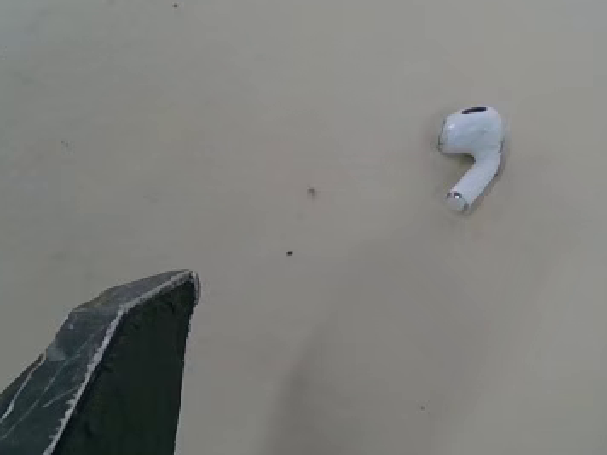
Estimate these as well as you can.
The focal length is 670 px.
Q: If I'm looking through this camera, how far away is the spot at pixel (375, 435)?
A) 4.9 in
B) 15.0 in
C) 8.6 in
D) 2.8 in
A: A)
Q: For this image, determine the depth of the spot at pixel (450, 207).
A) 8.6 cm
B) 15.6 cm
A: B)
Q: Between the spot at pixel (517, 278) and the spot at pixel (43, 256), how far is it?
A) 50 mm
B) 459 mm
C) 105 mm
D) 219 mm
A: C)
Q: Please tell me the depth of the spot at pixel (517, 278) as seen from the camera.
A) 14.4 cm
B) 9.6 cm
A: A)
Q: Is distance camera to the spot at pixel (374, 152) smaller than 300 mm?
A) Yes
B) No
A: A)
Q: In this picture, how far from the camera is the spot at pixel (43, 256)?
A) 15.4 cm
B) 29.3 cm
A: A)
